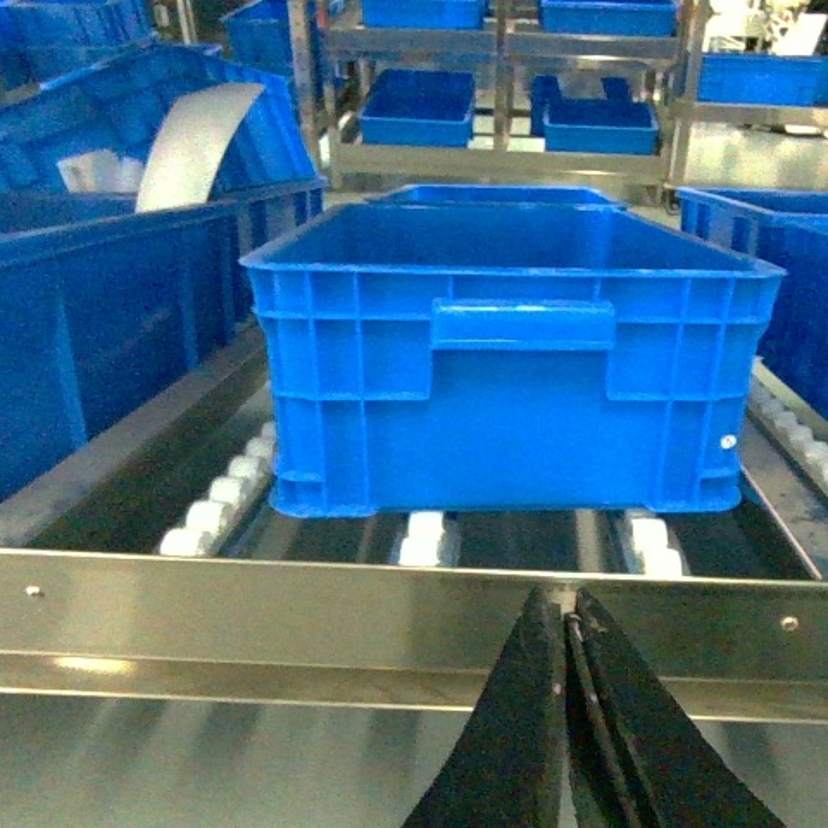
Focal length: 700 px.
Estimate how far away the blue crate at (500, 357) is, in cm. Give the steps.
Physical span: about 28.2 cm
Endpoints: (269, 361), (752, 354)
Span in pixels = sqrt((752 - 269)^2 + (361 - 354)^2) = 483 px
Depth = focal length * physical span / span in pixels = 700 * 28.2 / 483 = 40.9 cm
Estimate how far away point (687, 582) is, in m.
0.395
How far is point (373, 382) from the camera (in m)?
0.412
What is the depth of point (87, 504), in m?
0.447
